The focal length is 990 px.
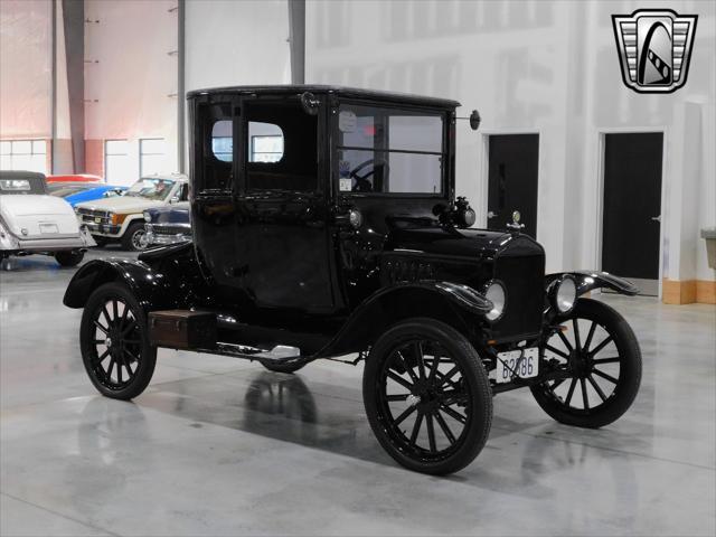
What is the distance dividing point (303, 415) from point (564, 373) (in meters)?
1.54

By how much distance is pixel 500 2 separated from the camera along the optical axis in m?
13.4

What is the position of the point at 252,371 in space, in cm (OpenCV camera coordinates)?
(-77, 75, 717)

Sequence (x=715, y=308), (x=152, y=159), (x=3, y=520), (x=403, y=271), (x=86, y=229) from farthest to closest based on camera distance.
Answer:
(x=152, y=159)
(x=86, y=229)
(x=715, y=308)
(x=403, y=271)
(x=3, y=520)

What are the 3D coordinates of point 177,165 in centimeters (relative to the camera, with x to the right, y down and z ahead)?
(-467, -268, 2558)

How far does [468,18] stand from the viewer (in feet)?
45.1

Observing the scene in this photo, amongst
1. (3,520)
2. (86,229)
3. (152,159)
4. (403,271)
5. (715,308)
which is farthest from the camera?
(152,159)

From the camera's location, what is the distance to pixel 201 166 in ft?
19.1

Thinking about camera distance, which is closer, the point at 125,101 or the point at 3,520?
the point at 3,520

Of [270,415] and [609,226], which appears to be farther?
[609,226]

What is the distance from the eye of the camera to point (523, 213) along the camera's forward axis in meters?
13.6

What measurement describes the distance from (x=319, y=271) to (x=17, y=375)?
2802mm

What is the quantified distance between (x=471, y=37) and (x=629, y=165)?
2.89 m

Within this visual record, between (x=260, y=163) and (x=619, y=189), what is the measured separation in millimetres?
8139

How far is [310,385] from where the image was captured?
6688 millimetres

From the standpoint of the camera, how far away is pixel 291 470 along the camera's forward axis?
470cm

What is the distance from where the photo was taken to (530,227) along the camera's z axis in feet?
44.3

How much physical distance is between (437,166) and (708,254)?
22.8ft

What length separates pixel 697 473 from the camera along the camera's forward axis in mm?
4711

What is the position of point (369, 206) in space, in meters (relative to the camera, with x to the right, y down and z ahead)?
(0.06, -0.34, 5.40)

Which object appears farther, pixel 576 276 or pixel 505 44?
pixel 505 44

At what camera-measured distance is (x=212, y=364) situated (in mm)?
7520

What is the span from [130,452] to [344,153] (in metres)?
1.91
